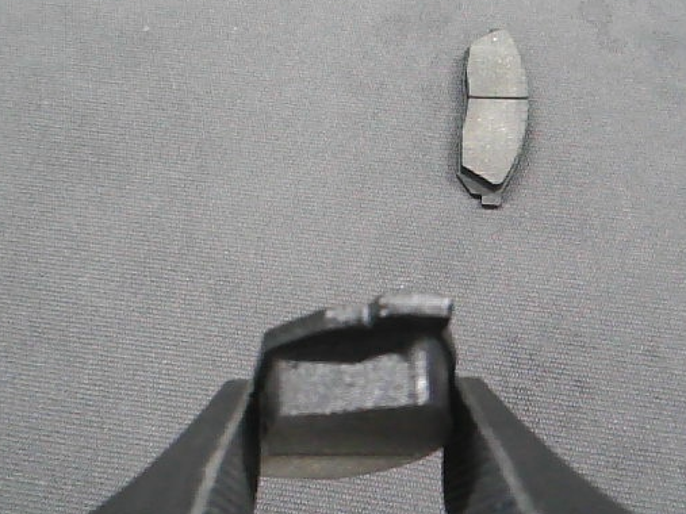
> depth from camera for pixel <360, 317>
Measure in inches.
It's 4 in away.
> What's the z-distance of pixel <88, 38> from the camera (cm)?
About 41 cm.
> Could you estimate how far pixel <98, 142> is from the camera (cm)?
38 cm, roughly.
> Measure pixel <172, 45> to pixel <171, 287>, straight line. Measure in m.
~0.16 m
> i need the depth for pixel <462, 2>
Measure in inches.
Estimated at 16 in.
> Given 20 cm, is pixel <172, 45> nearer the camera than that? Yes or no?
no
